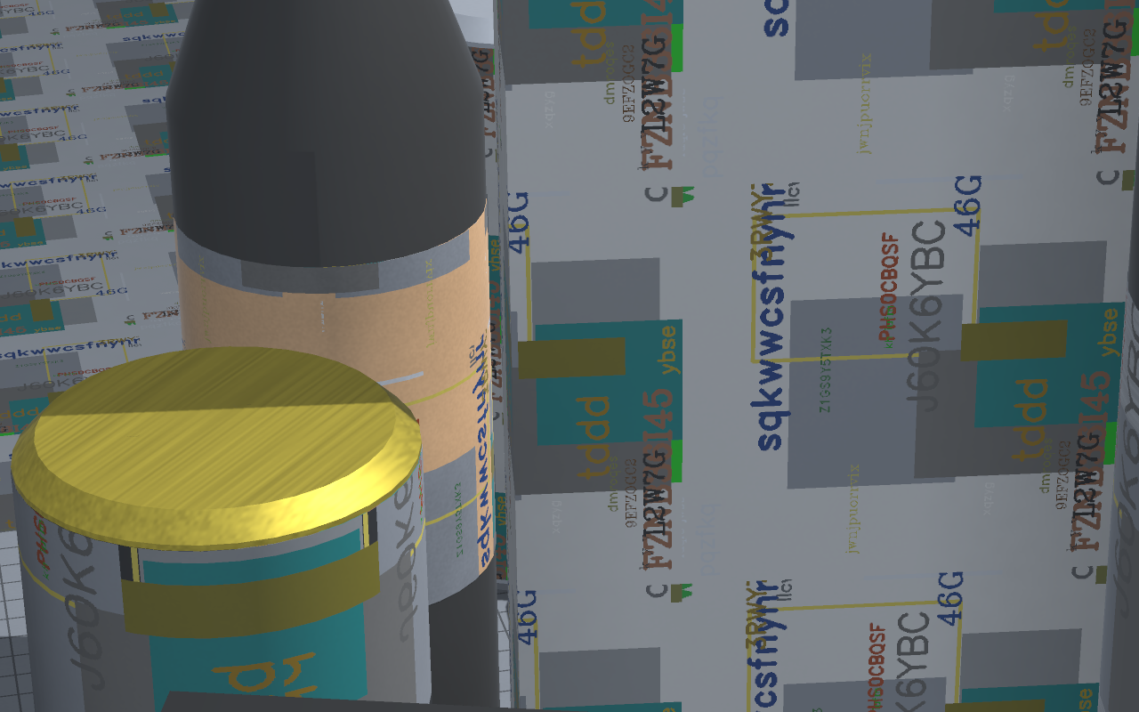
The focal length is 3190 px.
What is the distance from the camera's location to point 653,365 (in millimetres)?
538

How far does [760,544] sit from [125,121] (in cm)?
270.7

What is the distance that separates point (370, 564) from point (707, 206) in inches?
3.26

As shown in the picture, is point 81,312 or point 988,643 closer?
point 988,643

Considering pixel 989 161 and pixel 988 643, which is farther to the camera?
pixel 988 643

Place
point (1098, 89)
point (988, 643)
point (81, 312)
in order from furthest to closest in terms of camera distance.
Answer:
point (81, 312), point (988, 643), point (1098, 89)

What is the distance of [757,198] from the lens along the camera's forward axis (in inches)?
20.71

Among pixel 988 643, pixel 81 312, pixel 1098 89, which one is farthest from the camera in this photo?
pixel 81 312

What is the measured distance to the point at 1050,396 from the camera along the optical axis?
54.6 centimetres

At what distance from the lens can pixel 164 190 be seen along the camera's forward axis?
3.041 meters

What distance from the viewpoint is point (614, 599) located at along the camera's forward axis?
0.557 metres

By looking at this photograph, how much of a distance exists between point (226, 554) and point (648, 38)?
10.7cm

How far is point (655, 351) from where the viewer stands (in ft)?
1.762

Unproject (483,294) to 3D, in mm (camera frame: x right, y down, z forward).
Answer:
(-17, -12, 614)

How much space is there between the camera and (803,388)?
0.542 m

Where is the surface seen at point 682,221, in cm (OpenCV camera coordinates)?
(1.9, -2.2, 52.7)

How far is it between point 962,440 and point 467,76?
119 millimetres

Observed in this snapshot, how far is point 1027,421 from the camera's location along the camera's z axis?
54.7 centimetres

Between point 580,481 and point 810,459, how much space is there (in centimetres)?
4.0

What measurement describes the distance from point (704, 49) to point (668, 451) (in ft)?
0.239

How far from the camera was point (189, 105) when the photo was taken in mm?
587

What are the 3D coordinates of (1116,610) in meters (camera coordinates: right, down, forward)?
(0.086, 0.040, 0.505)

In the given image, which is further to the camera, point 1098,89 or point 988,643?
point 988,643
